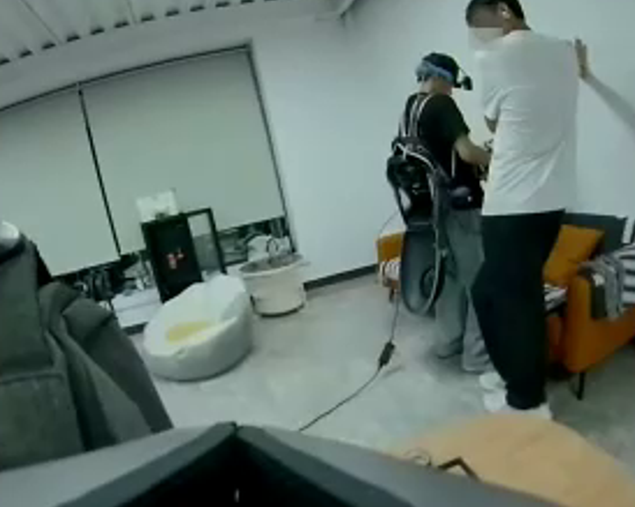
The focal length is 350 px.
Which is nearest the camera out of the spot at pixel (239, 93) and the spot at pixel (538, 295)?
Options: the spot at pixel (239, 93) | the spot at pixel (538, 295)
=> the spot at pixel (538, 295)
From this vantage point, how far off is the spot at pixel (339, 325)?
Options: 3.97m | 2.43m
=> 2.43m
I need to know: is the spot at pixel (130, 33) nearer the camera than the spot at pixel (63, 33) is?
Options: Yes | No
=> No
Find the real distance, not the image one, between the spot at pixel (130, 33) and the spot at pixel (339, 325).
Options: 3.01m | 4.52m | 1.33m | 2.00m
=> 3.01m
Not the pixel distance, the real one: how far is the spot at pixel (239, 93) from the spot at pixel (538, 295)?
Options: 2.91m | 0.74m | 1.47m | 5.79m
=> 2.91m
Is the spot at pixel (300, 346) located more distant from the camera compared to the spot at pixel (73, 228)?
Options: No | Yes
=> No
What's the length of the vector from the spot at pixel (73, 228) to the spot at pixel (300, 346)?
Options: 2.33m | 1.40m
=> 2.33m
